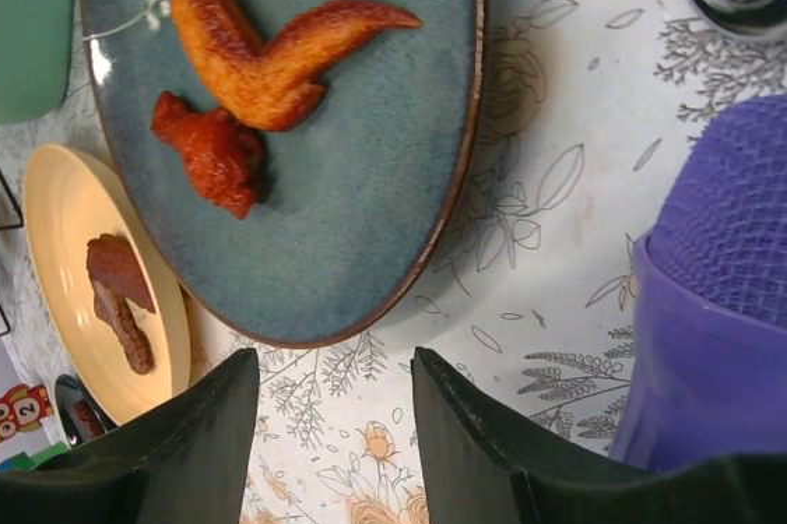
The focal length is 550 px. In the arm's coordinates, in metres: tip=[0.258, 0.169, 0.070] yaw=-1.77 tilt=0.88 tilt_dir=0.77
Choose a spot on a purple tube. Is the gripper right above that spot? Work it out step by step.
Purple tube: at (708, 397)
Where the gripper would land: (455, 300)
Offset right in the image ≈ 0.081 m
Offset up in the image ≈ 0.020 m, after correcting for the viewing angle (in raw pixels, the point is below the landing spot)
Image right, in the arm's axes = (cos(yaw), sin(yaw)) = (cos(-1.77), sin(-1.77)) = (-0.198, -0.980)
Image up, in the arm's axes = (-sin(yaw), cos(yaw)) = (0.980, -0.198)
Move = offset right · image right + offset up · image up = 0.081 · (-0.198, -0.980) + 0.020 · (0.980, -0.198) = (0.004, -0.083) m
Target = tip + move = (0.258, 0.169) + (0.004, -0.083) = (0.262, 0.086) m
Length of the move = √(0.004² + (-0.083)²) = 0.083 m
Lined up (within 0.02 m)? 0.083 ≥ 0.02, so no
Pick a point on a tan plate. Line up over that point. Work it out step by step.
Tan plate: at (74, 196)
Where the gripper would land: (455, 300)
Offset right in the image ≈ -0.301 m
Offset up in the image ≈ -0.016 m, after correcting for the viewing angle (in raw pixels, the point is above the landing spot)
Image right, in the arm's axes = (cos(yaw), sin(yaw)) = (cos(-1.77), sin(-1.77)) = (-0.198, -0.980)
Image up, in the arm's axes = (-sin(yaw), cos(yaw)) = (0.980, -0.198)
Move = offset right · image right + offset up · image up = -0.301 · (-0.198, -0.980) + (-0.016) · (0.980, -0.198) = (0.044, 0.298) m
Target = tip + move = (0.258, 0.169) + (0.044, 0.298) = (0.302, 0.467) m
Length of the move = √(0.044² + 0.298²) = 0.301 m
Lined up before the move (within 0.02 m)? 0.301 ≥ 0.02, so no
